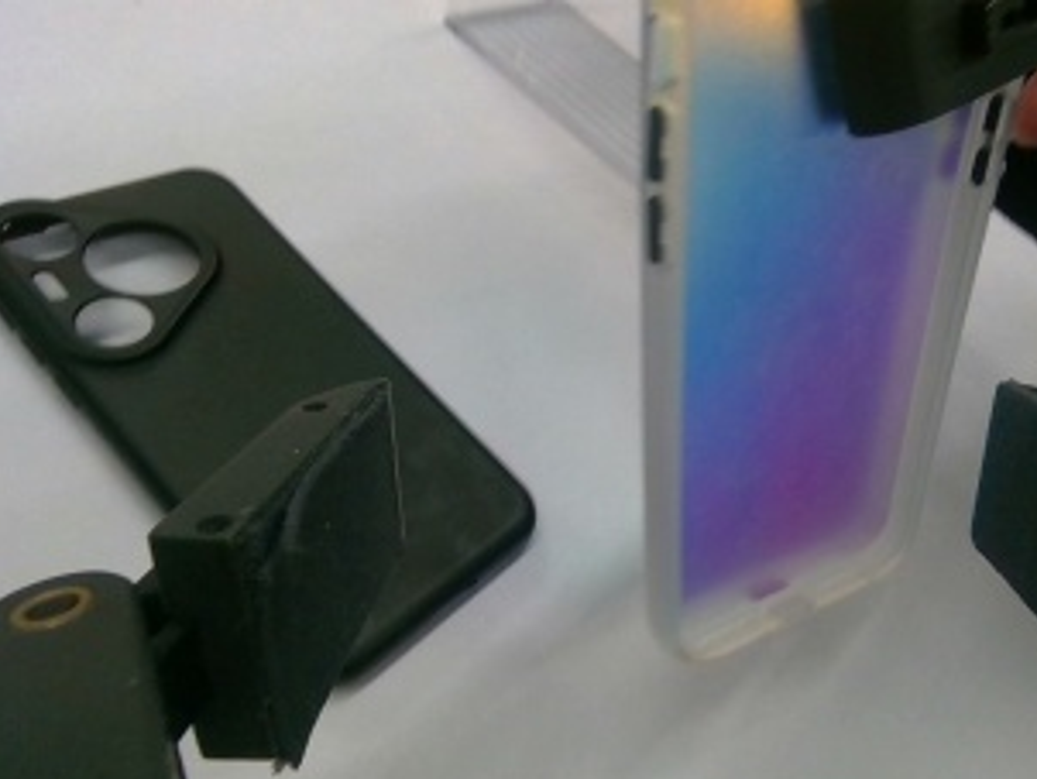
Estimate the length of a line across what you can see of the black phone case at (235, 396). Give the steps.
Real span ≈ 7.6 cm
Edge pixels: (147, 481), (338, 299)
Span in the image = √((338 - 147)² + (481 - 299)²) = 264 px
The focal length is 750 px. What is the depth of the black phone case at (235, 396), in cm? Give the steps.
Distance from the camera = focal length × real span / span in the image = 750 × 7.6 / 264 = 21.6 cm
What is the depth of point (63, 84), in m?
0.254
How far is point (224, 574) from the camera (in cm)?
6.2
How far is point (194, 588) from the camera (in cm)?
6.3
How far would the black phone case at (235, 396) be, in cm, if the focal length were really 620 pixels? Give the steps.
Distance from the camera = focal length × real span / span in the image = 620 × 7.6 / 264 = 17.8 cm
